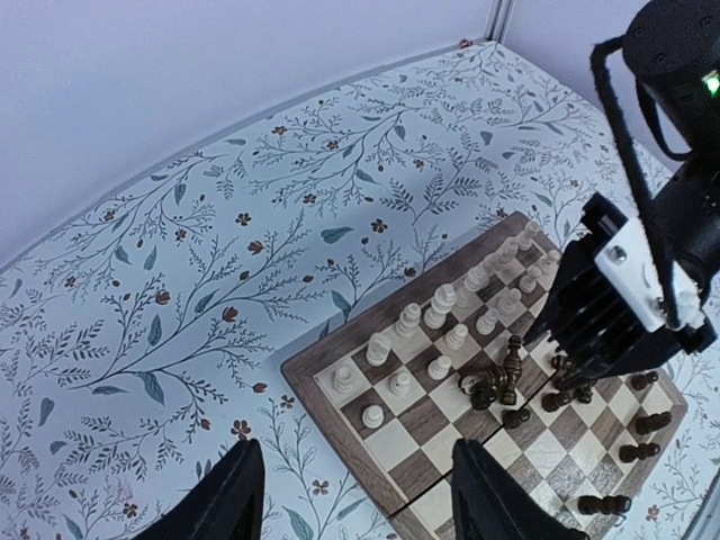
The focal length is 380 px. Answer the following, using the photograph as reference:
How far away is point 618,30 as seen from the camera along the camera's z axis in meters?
0.470

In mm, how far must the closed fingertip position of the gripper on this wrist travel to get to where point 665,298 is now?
116

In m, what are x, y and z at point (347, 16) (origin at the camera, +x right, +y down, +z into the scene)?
(-0.014, -0.355, 0.472)

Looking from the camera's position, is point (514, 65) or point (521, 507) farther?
point (514, 65)

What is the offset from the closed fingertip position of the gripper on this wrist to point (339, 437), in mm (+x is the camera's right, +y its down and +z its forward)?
(-13, 75, 169)

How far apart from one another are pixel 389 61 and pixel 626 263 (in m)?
0.582

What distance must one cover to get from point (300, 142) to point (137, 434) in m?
0.368

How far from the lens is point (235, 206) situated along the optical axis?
1.309 feet

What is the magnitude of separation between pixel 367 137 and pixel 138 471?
1.441ft

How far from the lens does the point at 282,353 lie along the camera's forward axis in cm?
32.0

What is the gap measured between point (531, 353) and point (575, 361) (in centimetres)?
19.8

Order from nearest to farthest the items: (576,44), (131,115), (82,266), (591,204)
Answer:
(591,204) → (82,266) → (131,115) → (576,44)

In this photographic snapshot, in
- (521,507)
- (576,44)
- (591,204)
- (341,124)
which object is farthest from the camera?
(576,44)

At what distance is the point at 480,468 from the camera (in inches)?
3.01

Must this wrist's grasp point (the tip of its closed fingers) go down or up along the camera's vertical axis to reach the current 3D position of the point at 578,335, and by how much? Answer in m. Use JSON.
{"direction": "up", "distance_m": 0.027}

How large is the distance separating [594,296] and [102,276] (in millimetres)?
423

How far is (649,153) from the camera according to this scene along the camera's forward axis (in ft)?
1.646

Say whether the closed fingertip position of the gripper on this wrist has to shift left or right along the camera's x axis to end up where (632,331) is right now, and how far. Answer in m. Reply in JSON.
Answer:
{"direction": "right", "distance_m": 0.095}

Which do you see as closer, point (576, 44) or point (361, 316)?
point (361, 316)

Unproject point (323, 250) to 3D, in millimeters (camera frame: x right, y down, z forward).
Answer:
(-33, -14, 375)

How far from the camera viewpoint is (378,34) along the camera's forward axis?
0.531 meters

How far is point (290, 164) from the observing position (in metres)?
0.433

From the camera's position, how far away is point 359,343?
30.2cm

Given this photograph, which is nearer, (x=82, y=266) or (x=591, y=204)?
(x=591, y=204)

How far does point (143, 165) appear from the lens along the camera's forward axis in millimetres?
443

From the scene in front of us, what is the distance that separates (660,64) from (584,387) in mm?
260

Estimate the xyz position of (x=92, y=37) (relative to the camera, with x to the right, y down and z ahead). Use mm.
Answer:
(-271, -233, 282)
